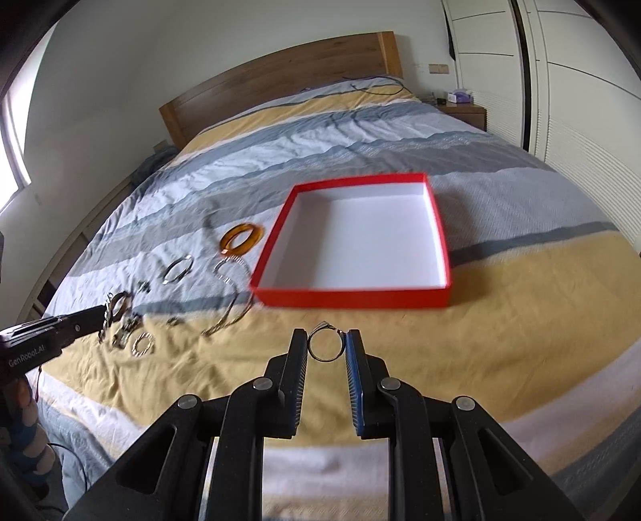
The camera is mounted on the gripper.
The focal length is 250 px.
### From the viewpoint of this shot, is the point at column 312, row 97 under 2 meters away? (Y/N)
Y.

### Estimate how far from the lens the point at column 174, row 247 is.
I'd estimate 44.3 centimeters.

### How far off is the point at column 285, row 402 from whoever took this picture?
It's roughly 7.1 centimeters from the lens.

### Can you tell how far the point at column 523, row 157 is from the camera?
37.5 centimeters.

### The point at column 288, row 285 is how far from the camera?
Depth: 29.2 centimeters.

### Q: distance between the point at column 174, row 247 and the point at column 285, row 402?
About 48.8 centimeters.

